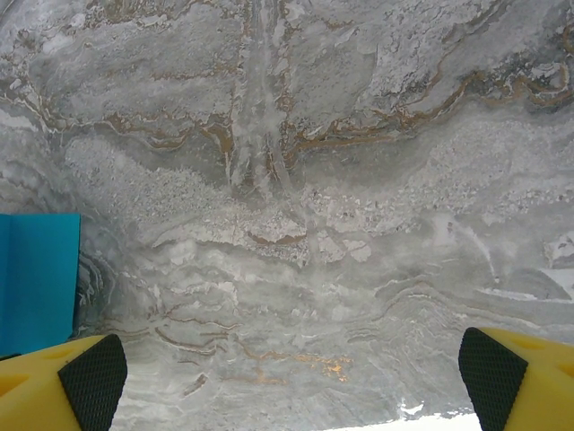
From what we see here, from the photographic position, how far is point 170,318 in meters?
0.252

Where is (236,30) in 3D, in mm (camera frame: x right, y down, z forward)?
(-36, -127, 239)

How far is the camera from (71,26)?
0.302 m

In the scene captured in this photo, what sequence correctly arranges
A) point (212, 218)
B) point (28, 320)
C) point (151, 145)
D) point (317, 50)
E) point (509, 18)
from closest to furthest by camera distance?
point (509, 18) < point (317, 50) < point (212, 218) < point (151, 145) < point (28, 320)

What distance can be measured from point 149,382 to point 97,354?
0.205 metres

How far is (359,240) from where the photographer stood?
20.3 cm

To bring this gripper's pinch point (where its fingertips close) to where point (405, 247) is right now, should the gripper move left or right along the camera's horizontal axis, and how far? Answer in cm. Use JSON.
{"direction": "right", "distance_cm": 6.4}

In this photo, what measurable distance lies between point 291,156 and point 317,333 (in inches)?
4.31

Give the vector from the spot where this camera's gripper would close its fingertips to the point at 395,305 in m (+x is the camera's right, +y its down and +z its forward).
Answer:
(0.059, 0.014, 0.101)

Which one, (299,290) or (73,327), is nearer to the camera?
(299,290)

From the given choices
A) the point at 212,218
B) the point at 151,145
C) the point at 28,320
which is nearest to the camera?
the point at 212,218

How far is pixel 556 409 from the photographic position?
0.204 feet

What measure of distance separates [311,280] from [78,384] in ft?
0.492

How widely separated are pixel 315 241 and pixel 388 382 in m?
0.088

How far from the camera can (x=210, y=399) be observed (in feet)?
0.778

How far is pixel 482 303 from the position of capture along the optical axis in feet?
0.583

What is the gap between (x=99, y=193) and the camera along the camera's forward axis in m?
0.283

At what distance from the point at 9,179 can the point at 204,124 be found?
0.222 metres

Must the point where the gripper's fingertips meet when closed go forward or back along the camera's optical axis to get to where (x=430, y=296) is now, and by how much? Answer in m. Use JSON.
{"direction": "forward", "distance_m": 0.094}

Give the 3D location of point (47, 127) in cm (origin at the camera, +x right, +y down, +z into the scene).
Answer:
(-21.4, -7.8, 30.9)

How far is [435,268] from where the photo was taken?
187 mm

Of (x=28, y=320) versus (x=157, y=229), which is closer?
(x=157, y=229)

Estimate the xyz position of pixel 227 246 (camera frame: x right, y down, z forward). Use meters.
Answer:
(-0.041, 0.021, 0.236)

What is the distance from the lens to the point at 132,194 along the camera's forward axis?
26.9 centimetres

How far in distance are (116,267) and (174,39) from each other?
179 mm

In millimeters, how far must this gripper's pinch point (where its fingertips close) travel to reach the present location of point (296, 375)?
136

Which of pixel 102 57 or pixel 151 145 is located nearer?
pixel 151 145
